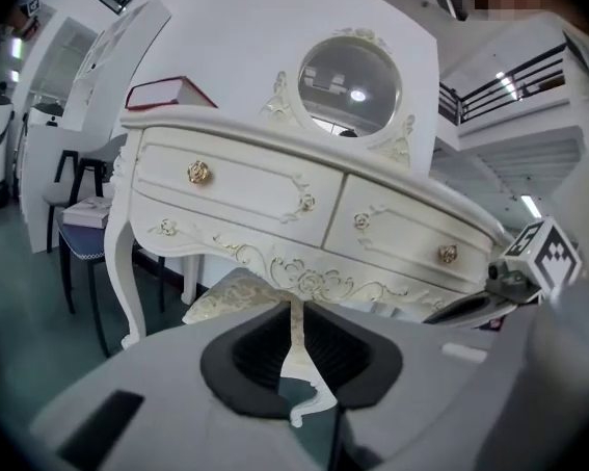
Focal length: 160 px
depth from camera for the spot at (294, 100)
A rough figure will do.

Somewhere near 50 centimeters.

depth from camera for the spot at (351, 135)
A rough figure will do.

Somewhere near 54 centimeters.

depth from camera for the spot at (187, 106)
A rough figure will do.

Somewhere near 17 centimeters.

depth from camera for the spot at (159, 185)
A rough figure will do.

Somewhere near 21 centimeters.

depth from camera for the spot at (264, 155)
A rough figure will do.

Somewhere near 21 centimeters.

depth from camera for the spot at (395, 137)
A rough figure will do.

Somewhere near 51 centimeters.

